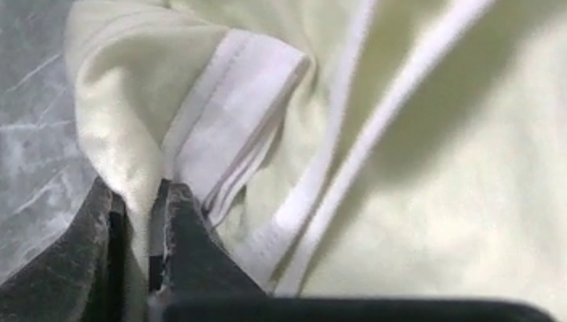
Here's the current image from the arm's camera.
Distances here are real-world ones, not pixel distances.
Q1. Please determine how far apart point (x=310, y=95) and point (x=7, y=81) are.
A1. 5.0 inches.

Q2. Please determine how far apart point (x=271, y=74) and point (x=82, y=165) are.
A2. 2.9 inches.

Q3. Please determine how far apart point (x=311, y=222) and point (x=538, y=92) are.
A3. 1.8 inches.

Q4. What's the range from the camera to point (x=271, y=74)?
A4. 5.7 inches.

Q5. Camera-to-point (x=310, y=95) range?
A5. 5.7 inches.

Q6. is point (x=538, y=92) closer than 6.9 inches to the camera
A6. Yep.

Q7. How far is point (x=7, y=81) from me, looking through this camera?
A7. 8.8 inches.

